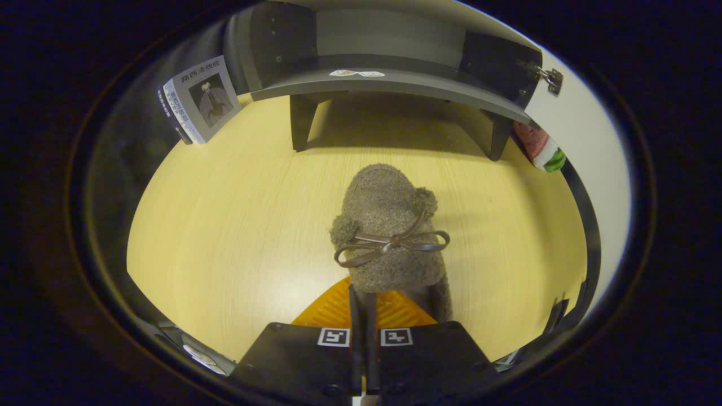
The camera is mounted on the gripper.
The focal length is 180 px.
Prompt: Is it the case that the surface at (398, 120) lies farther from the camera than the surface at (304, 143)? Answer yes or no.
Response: Yes.

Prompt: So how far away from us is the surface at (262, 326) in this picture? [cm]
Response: 12.3 centimeters, roughly.

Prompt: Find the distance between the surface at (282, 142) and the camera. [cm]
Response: Estimated at 25.2 centimeters.

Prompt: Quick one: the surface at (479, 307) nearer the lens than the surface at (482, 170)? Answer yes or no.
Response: Yes.

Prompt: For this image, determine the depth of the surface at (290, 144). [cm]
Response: About 25.0 centimeters from the camera.

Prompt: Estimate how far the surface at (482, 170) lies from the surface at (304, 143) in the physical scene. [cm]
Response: 27.4 centimeters

